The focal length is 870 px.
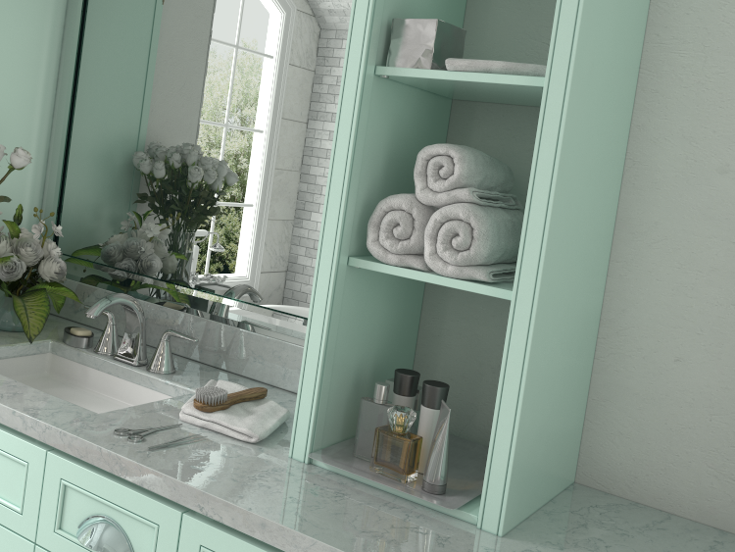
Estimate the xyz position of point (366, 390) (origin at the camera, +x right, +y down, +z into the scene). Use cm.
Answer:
(0, 27, 207)

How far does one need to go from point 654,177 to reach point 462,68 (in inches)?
20.9

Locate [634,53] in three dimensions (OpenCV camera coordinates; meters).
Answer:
(0.58, -0.49, 1.89)

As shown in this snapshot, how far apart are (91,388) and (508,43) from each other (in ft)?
4.99

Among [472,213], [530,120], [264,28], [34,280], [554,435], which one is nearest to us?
[472,213]

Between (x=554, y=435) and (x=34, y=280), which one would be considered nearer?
(x=554, y=435)

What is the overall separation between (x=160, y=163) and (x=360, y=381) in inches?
42.8

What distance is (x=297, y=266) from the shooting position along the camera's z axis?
7.98 ft

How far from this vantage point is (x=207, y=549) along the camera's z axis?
66.3 inches

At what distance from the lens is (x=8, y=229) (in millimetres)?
2867

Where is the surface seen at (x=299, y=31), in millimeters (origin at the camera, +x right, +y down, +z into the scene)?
(-192, -689, 2404)

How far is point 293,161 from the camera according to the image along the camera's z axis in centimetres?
243

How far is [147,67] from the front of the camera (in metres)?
2.71

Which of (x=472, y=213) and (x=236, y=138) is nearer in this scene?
(x=472, y=213)

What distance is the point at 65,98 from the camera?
9.47ft

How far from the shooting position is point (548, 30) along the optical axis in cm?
204

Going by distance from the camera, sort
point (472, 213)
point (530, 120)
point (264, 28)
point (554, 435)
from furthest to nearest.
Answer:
point (264, 28)
point (530, 120)
point (554, 435)
point (472, 213)

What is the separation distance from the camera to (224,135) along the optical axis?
8.37ft

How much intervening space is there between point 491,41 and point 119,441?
1.27 m

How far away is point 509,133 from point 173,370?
1136mm

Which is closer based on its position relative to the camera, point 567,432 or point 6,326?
point 567,432

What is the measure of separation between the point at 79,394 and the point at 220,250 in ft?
1.88

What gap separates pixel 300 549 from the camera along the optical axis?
1.57 m
